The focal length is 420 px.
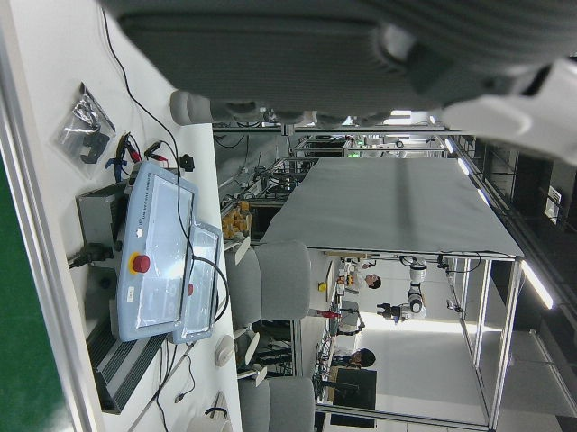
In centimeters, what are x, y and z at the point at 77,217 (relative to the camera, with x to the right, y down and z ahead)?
(-34.0, 0.5, 66.8)

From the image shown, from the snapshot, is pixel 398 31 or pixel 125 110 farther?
pixel 125 110

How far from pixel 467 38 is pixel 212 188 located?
1.166 m

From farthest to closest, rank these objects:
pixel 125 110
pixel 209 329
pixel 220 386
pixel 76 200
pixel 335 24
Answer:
pixel 220 386 → pixel 209 329 → pixel 125 110 → pixel 76 200 → pixel 335 24

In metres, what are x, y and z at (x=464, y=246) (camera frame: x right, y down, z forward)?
(0.795, 0.146, 1.895)

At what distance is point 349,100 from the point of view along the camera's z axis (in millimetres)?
91

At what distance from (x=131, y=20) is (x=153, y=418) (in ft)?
3.356

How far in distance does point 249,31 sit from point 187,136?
1.028 m

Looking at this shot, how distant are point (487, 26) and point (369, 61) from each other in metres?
0.021

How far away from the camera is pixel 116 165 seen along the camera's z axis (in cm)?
76.2

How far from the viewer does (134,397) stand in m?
0.856

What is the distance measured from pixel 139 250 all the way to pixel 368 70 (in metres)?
0.666

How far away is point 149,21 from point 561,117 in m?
0.088

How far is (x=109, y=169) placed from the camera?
29.45 inches

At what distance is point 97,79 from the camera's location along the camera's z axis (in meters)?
0.709

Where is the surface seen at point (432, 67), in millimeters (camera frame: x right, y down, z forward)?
(26, -27, 77)

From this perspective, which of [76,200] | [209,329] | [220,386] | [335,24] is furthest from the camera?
[220,386]

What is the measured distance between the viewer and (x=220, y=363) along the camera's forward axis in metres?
1.251

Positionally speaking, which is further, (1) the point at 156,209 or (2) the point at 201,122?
(2) the point at 201,122

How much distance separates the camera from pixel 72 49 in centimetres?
65.5

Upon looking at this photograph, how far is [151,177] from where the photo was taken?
0.732 m

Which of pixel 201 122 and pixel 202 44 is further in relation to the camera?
pixel 201 122

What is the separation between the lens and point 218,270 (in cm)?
107.4
